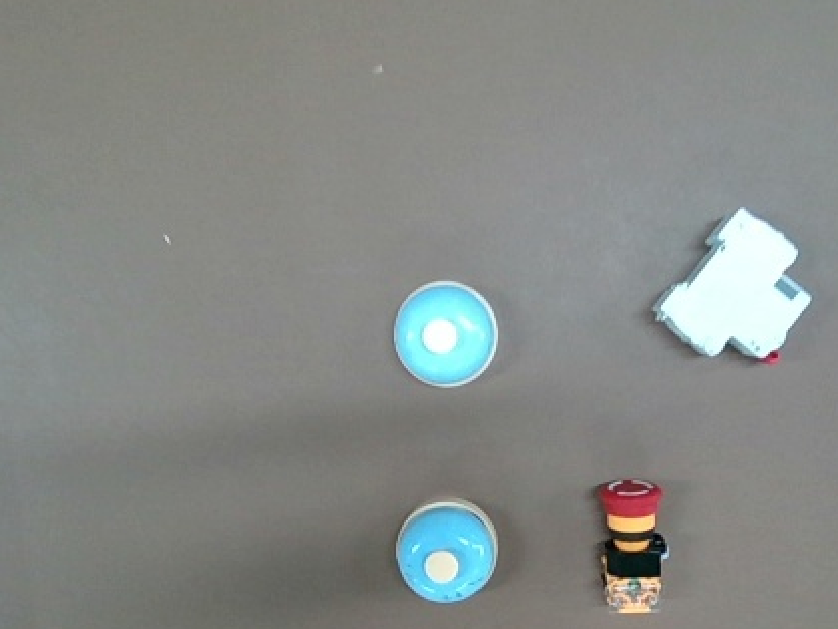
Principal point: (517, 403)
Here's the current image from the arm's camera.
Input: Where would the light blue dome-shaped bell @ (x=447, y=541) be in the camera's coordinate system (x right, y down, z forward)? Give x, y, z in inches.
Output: (-1.7, 3.3, 18.5)
